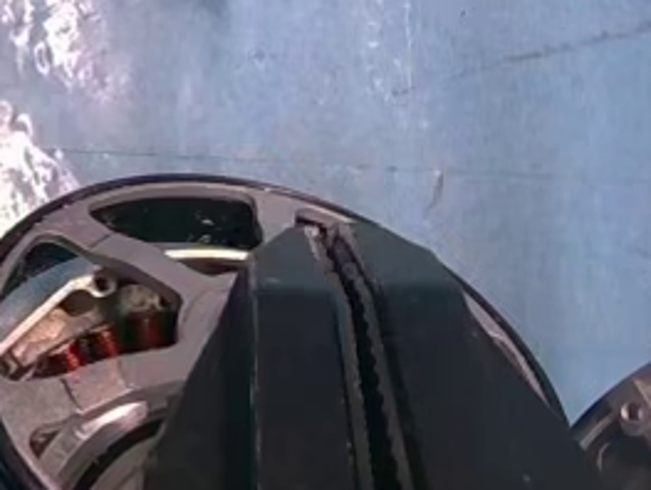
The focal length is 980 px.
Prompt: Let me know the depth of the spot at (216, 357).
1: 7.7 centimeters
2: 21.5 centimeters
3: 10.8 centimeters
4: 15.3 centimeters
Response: 1

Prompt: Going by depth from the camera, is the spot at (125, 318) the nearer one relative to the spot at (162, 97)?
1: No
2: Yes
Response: 2

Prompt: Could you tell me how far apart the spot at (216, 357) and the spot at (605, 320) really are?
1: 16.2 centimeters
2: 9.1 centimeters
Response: 1

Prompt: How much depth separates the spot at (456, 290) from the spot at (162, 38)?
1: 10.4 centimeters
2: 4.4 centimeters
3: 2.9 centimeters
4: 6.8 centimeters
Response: 1

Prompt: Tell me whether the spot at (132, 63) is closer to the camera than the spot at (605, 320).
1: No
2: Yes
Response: 2

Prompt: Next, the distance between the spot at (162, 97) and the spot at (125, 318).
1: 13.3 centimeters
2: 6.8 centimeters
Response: 2

